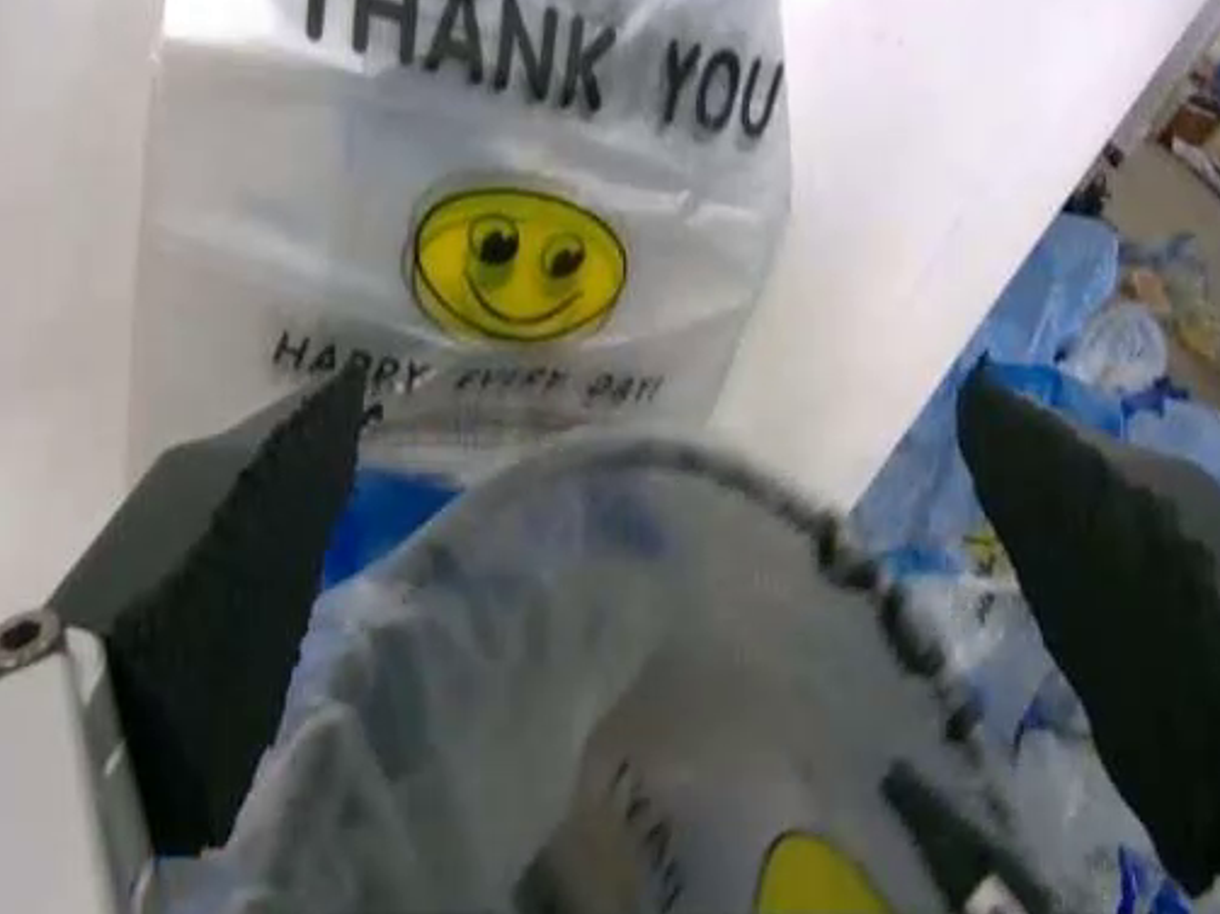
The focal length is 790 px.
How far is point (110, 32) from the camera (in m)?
0.31
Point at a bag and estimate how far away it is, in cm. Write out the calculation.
Location: (469, 153)
Endpoints: (151, 139), (787, 139)
Apparent size = 787 - 151 = 636 px
Physical size ≈ 30.0 cm
Depth = focal length · physical size / apparent size = 790 · 30.0 / 636 = 37.3 cm
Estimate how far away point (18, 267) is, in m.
0.35
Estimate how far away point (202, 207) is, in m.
0.32
